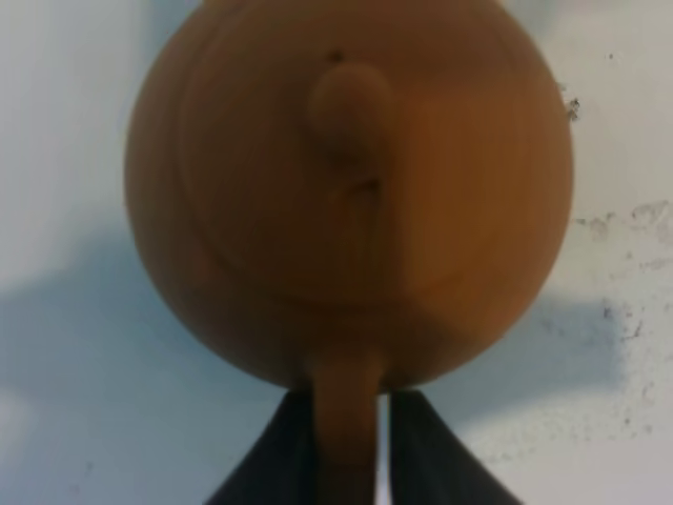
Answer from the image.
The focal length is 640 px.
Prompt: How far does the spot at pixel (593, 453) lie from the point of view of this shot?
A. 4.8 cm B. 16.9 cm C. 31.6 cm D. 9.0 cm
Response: B.

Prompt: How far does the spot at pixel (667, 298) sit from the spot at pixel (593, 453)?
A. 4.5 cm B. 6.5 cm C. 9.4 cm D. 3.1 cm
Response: A.

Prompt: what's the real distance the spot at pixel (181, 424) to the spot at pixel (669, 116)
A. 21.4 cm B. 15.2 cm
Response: B.

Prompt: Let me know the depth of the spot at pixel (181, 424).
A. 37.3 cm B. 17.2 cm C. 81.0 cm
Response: B.

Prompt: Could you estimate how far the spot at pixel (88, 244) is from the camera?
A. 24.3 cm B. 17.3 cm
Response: B.

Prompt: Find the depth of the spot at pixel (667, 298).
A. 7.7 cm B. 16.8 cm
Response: B.

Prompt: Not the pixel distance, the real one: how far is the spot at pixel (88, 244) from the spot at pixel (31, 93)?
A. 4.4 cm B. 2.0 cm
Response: A.

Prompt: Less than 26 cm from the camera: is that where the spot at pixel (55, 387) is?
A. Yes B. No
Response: A.

